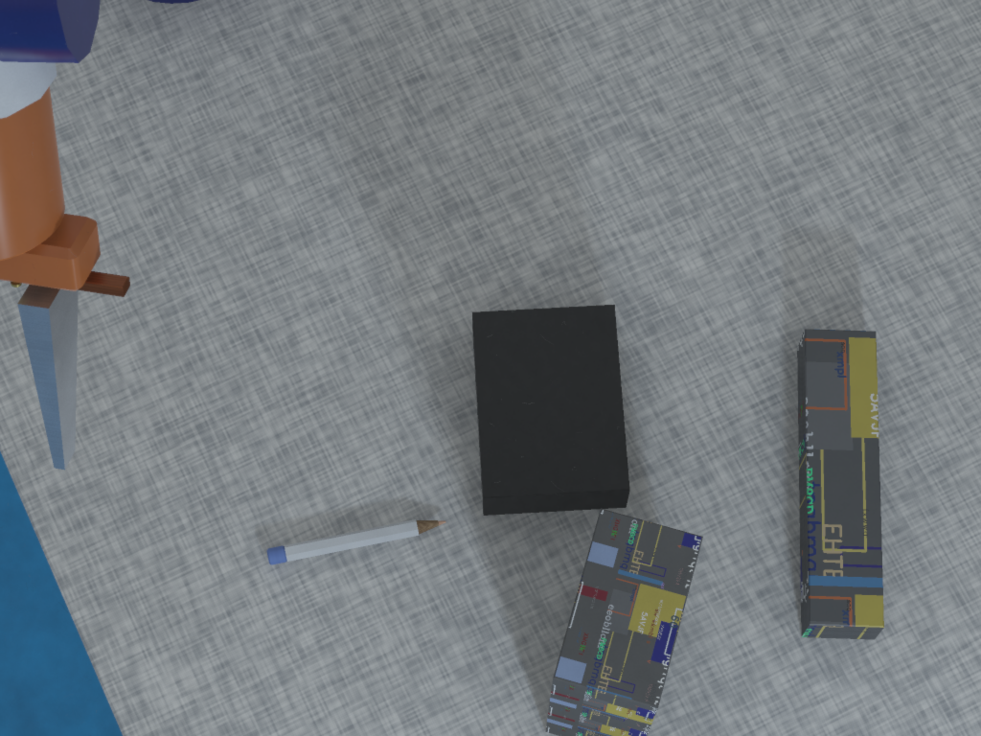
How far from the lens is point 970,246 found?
57.20 inches

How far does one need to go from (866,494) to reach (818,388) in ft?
0.247

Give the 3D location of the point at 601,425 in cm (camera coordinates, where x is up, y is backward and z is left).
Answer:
(-3.7, -136.7, -7.1)

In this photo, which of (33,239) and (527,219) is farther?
(527,219)

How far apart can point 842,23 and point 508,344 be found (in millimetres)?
351

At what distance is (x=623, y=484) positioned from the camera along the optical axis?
1354mm

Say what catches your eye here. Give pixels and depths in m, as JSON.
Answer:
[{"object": "pencil", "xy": [350, 540], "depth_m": 1.375}]

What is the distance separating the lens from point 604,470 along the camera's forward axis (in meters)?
1.357

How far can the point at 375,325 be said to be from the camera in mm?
1434

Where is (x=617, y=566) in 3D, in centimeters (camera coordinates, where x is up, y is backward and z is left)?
(-11.1, -120.1, -7.1)

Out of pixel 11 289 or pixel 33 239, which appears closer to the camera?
pixel 33 239

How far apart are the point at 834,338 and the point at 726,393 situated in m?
0.081

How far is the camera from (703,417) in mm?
1413

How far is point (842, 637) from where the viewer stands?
4.463 feet

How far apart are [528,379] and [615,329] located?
0.067m

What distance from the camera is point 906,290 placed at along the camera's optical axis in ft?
4.732

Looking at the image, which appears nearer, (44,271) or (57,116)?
(44,271)

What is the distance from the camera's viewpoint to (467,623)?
136.7 cm
